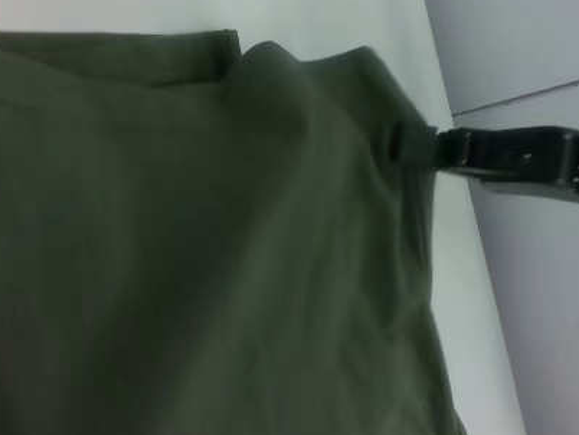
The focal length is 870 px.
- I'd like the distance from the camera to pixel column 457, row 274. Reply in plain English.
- 68.4 centimeters from the camera.
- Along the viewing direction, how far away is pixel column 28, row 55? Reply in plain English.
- Close to 28.0 centimeters.
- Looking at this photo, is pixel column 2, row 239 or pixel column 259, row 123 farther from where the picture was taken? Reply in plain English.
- That would be pixel column 259, row 123.
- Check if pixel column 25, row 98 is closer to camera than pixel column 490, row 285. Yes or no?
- yes
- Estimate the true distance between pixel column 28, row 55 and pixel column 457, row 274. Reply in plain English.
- About 46.7 centimeters, straight-line.
